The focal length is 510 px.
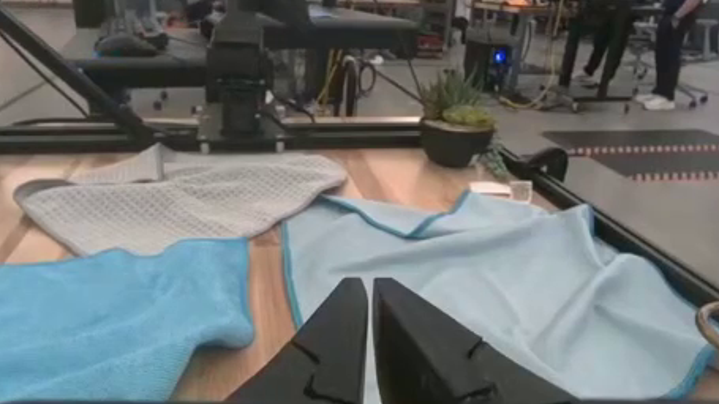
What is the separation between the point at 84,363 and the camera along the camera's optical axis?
0.32 meters

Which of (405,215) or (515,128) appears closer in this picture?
(405,215)

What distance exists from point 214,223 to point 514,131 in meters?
3.85

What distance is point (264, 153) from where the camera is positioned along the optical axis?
2.443 feet

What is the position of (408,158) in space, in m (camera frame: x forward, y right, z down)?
(0.756, 0.069, -0.063)

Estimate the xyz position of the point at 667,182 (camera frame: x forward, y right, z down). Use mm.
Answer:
(3277, 1873, -119)

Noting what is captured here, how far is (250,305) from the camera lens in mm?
396

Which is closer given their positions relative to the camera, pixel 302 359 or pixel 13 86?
pixel 302 359

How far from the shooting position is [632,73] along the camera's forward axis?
5.47 metres

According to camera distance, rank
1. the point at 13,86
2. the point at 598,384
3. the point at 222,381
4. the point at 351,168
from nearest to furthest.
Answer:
the point at 222,381 < the point at 598,384 < the point at 351,168 < the point at 13,86

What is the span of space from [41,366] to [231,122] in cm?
47.2

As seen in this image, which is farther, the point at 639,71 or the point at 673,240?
the point at 639,71

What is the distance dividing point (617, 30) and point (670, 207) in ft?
7.56

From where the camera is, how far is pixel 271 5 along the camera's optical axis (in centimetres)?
49.4

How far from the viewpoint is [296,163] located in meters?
0.66

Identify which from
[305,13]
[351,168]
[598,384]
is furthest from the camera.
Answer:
[351,168]

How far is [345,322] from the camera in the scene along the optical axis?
3.19 inches

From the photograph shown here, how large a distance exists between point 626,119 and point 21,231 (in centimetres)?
499.2

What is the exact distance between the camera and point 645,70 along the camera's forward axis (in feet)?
17.80

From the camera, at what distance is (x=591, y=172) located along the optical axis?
334.7cm

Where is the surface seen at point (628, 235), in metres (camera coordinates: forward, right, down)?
(0.526, 0.264, 0.034)

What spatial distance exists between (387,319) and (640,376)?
0.34 m

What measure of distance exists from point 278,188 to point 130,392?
32.6 centimetres
